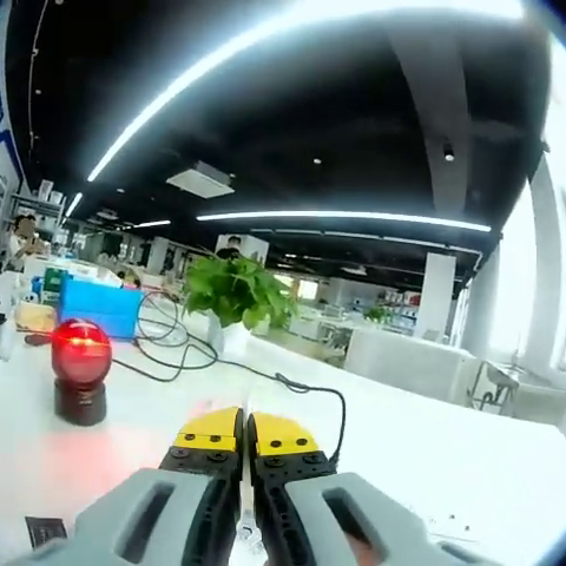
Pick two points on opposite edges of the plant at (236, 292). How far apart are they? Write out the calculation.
Actual span ~ 30.3 cm
Edges: (184, 288), (289, 297)
Apparent span = sqrt((289 - 184)**2 + (297 - 288)**2) = 105 px
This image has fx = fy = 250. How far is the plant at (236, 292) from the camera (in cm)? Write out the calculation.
Depth = focal length * actual span / apparent span = 250 * 30.3 / 105 = 72.1 cm
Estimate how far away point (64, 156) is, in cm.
321.3
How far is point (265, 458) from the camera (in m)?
0.067
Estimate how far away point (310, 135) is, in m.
2.335
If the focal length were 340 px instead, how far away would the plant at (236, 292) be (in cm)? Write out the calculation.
Depth = focal length * actual span / apparent span = 340 * 30.3 / 105 = 98.1 cm
